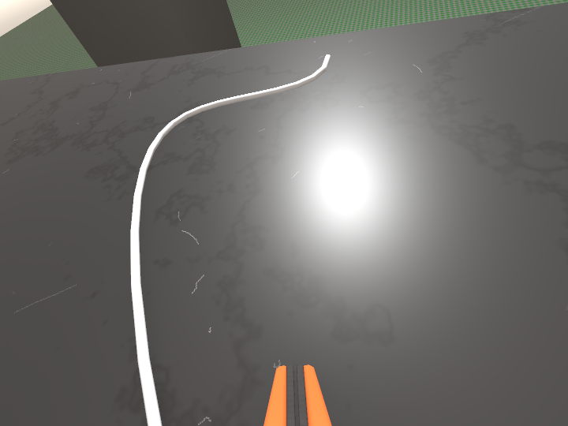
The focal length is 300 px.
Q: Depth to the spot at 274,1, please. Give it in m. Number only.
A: 2.167
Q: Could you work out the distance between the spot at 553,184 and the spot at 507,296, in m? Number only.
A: 0.054
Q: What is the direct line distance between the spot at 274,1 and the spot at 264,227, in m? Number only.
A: 2.545
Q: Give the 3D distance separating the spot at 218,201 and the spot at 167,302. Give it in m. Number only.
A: 0.053
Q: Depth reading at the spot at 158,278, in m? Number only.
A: 0.131
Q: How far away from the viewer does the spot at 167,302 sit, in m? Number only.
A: 0.123
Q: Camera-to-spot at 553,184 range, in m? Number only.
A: 0.116
